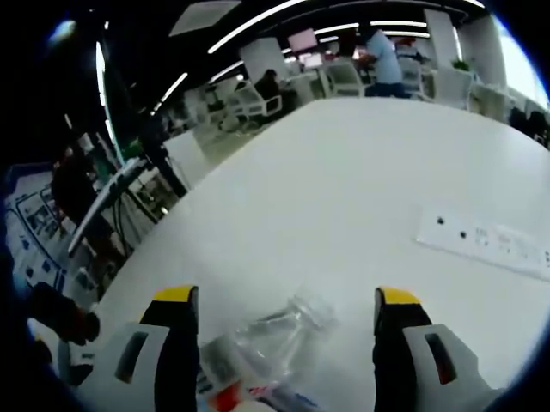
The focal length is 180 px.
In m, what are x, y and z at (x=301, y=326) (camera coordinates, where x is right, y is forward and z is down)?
(0.015, 0.136, 0.103)

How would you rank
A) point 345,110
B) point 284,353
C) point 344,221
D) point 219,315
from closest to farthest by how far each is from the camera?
point 284,353 < point 219,315 < point 344,221 < point 345,110

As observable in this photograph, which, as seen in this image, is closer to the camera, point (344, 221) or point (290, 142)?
point (344, 221)

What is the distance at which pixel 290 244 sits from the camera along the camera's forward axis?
20.7 cm

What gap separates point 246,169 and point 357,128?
273 mm

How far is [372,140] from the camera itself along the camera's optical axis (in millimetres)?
315

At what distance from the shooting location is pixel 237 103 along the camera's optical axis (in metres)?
2.961

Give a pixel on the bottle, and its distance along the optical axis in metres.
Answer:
[266, 343], 0.131 metres

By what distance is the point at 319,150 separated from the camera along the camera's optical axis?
342mm

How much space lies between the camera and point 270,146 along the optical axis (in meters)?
0.438

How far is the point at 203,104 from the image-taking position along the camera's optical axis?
3948mm

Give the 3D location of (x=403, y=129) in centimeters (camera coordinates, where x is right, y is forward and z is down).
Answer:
(26.8, 31.6, -18.1)

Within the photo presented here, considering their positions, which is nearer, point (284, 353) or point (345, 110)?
point (284, 353)

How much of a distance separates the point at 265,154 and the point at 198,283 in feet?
1.027

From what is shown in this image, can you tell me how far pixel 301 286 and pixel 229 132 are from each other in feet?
14.253

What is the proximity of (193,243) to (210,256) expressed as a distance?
53 millimetres

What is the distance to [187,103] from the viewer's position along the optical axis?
3784mm

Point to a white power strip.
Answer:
(485, 242)

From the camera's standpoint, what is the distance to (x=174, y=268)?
0.236 meters
